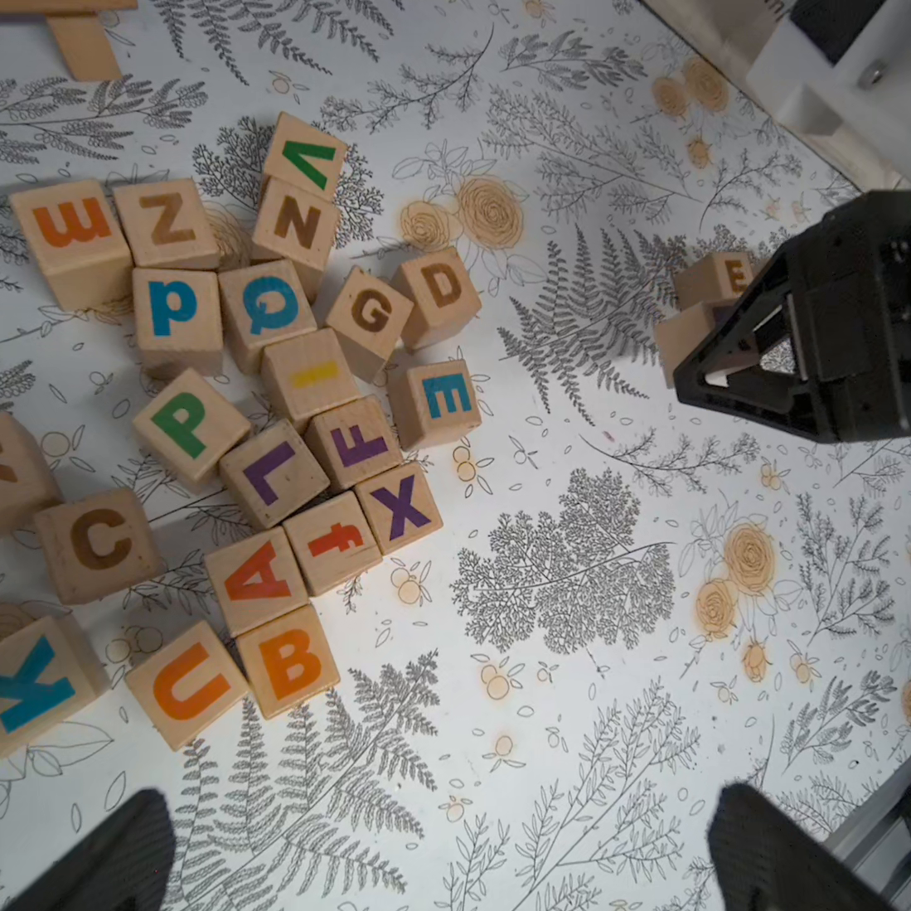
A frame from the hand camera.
To center on the wooden stand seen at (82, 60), the arm must translate left.
The range from the camera to the wooden stand is 0.230 m.
Relative to where the jaws point in the wrist view, the wooden stand is 0.134 m up.
